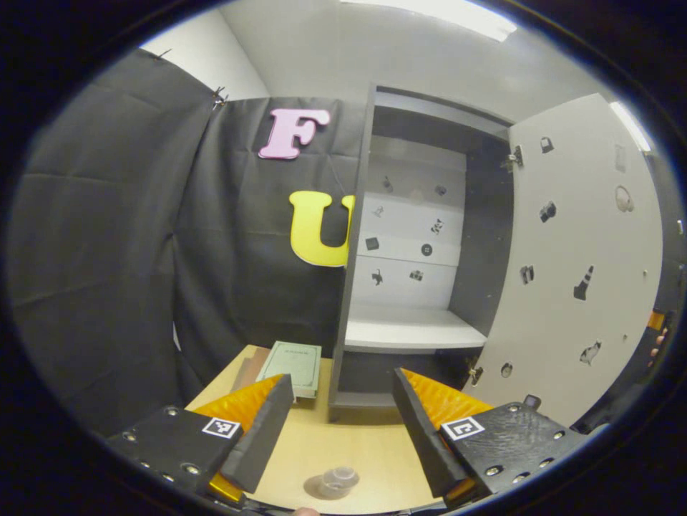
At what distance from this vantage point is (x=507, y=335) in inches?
15.25

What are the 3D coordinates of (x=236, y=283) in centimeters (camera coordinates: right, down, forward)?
(-46.1, 12.3, 90.5)

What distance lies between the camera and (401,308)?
724mm

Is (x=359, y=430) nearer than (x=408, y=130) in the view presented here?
Yes

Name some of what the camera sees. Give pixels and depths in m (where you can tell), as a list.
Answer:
- wooden table (352, 444)
- small clear bottle (336, 479)
- cabinet (358, 239)
- green book (296, 365): 0.653 m

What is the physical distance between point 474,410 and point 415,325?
531 mm

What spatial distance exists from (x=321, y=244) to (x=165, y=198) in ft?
2.414

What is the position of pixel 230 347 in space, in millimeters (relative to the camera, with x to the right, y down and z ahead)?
(-534, 477, 915)

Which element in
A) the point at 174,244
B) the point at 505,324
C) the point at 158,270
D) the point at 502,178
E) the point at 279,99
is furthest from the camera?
the point at 279,99

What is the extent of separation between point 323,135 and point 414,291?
0.902 metres

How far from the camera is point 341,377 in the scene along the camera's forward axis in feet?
1.915

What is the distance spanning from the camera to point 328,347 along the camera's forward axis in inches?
37.05

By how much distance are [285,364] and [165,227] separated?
2.611ft

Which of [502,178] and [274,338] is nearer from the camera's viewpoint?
[502,178]

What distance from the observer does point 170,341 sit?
74.5 centimetres

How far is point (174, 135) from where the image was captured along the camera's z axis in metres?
0.687

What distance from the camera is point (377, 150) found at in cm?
71.3

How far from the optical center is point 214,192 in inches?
34.74
